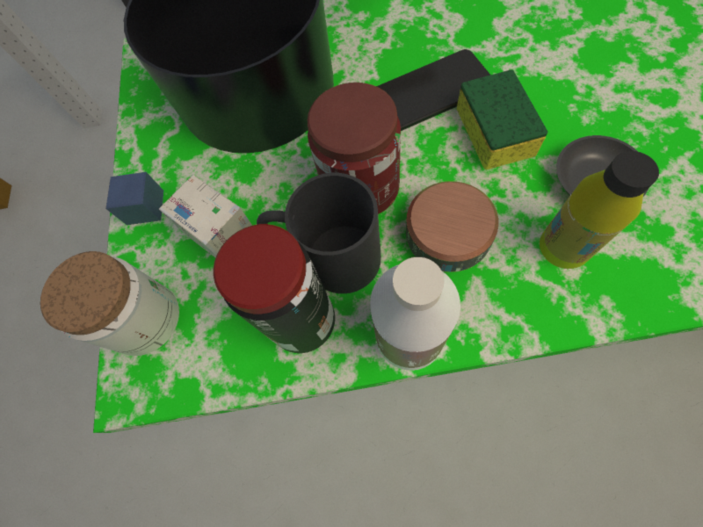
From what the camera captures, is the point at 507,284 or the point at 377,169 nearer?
the point at 377,169

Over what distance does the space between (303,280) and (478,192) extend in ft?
0.694

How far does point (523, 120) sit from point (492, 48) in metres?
0.150

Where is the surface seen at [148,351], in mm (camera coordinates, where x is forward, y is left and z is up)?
(396, 191, -83)

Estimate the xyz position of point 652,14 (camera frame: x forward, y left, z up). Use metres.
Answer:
(0.506, -0.364, 0.301)

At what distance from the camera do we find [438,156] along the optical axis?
1.503 ft

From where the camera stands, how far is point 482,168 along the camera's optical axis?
447mm

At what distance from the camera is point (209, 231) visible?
38.6 centimetres

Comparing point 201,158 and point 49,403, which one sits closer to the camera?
point 201,158

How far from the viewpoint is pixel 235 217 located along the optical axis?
1.301 ft

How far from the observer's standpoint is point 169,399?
0.386m

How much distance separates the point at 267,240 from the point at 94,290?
0.527 ft

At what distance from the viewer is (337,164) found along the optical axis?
0.354 meters

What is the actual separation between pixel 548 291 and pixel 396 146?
7.69 inches

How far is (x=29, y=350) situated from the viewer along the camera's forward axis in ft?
4.372

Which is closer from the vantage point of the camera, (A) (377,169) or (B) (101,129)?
(A) (377,169)

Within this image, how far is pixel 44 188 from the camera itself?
1.573 metres
